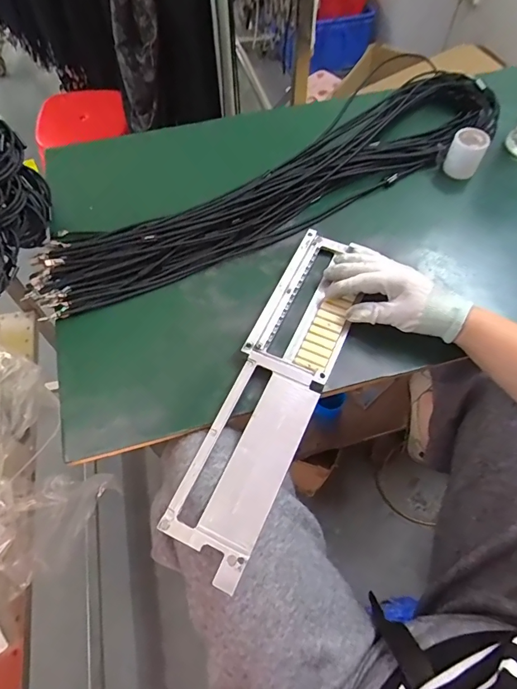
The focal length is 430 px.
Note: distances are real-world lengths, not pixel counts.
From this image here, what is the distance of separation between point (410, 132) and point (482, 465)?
21.01 inches

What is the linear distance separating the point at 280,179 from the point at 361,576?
3.307 ft

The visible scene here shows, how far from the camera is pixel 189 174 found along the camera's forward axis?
2.454ft

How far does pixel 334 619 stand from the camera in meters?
0.43

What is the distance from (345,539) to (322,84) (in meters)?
1.66

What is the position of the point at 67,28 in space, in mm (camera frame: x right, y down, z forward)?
(-557, -923, 1262)

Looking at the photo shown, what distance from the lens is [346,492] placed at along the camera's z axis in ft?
3.88

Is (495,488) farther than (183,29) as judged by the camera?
No

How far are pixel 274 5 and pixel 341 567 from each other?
4.732ft

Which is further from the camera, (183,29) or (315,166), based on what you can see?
(183,29)

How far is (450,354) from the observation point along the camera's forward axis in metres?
0.49

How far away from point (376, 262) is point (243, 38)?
56.98 inches

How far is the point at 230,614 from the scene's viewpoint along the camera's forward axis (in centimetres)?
40.2

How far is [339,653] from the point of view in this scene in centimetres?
40.5

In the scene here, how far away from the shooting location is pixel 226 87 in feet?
3.23

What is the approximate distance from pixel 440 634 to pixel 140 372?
0.40 m

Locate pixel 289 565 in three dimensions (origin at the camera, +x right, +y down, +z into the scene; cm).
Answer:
(3.0, 21.4, 41.8)

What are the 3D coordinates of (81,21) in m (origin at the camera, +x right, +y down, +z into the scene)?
(-0.503, -0.916, 1.225)

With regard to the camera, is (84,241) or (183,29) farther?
(183,29)

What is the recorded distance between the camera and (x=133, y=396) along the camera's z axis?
0.48 meters

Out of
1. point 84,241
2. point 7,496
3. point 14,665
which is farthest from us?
point 7,496

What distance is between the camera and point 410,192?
2.060 feet

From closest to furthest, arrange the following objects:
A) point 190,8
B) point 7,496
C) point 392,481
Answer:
point 7,496, point 190,8, point 392,481
